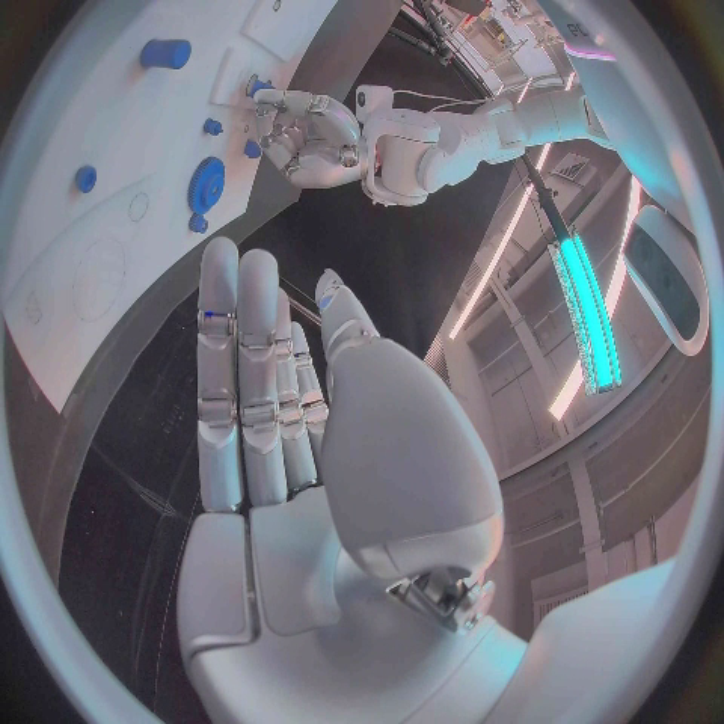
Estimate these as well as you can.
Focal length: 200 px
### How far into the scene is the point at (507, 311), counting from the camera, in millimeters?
2073 millimeters.

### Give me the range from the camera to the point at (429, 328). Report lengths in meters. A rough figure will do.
1.43 meters.

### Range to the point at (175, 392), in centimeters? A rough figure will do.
58 centimeters.

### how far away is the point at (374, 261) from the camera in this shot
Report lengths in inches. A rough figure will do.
47 inches.

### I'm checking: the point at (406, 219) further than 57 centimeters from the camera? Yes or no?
Yes.

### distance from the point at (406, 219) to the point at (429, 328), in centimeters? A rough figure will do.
64 centimeters.

